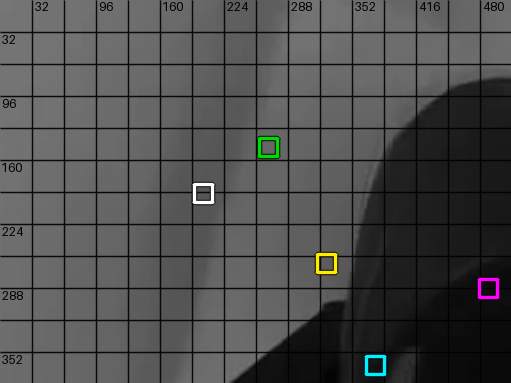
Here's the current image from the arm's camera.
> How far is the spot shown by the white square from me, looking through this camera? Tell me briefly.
6.9 inches from the camera.
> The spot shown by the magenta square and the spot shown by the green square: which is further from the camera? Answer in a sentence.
The spot shown by the green square sits farther back.
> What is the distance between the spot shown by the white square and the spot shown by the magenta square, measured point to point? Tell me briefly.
Looks like 4.4 inches.
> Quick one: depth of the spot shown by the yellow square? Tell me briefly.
Approximately 6.9 inches.
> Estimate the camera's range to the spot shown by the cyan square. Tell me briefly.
Around 2.9 inches.
